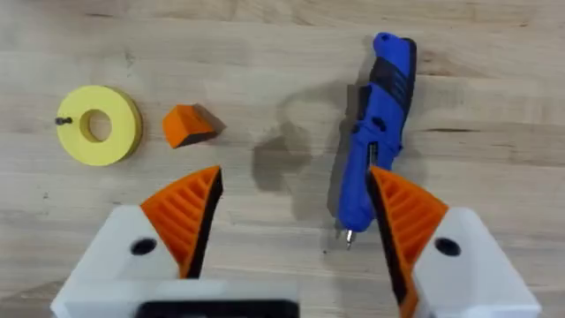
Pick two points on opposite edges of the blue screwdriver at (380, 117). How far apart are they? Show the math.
Physical size ≈ 20.0 cm
Opposite edges: (356, 232), (398, 37)
Apparent size = √((398 - 356)² + (232 - 37)²) = 199 px
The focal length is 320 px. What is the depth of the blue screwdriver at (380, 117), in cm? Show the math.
Distance from the camera = focal length · physical size / apparent size = 320 · 20.0 / 199 = 32.2 cm
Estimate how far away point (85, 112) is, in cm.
35.4
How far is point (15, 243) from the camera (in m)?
0.39
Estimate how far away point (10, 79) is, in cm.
36.5
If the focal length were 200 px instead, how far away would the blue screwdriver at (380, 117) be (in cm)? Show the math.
Distance from the camera = focal length · physical size / apparent size = 200 · 20.0 / 199 = 20.1 cm
